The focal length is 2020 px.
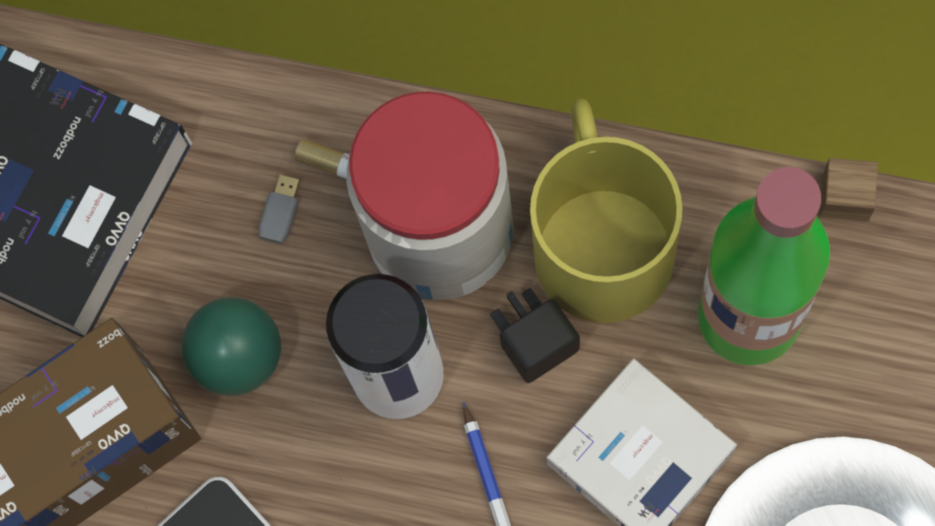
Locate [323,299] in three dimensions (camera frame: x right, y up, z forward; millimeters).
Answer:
(-84, -22, 1187)

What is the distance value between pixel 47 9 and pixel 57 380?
1000 millimetres

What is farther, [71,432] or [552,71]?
[552,71]

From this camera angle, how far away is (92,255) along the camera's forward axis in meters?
1.165

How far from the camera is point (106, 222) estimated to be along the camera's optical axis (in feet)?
3.838

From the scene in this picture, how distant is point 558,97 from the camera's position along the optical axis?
1981mm

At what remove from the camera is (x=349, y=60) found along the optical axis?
2.003 m

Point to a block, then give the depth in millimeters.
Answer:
(849, 189), 1158 millimeters

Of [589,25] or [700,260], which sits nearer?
[700,260]

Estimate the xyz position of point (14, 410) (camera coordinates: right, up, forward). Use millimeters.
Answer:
(-248, -81, 1106)

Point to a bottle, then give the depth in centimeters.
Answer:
[765,269], 100.4 centimeters

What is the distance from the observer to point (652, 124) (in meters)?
1.968

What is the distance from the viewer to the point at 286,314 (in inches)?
46.68

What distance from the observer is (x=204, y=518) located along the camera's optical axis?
1148 mm

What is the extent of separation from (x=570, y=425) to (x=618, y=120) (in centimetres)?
84.9

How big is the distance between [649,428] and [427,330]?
158 millimetres

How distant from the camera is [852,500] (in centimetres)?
113.3

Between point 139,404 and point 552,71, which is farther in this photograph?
point 552,71

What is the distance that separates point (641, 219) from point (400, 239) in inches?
7.04
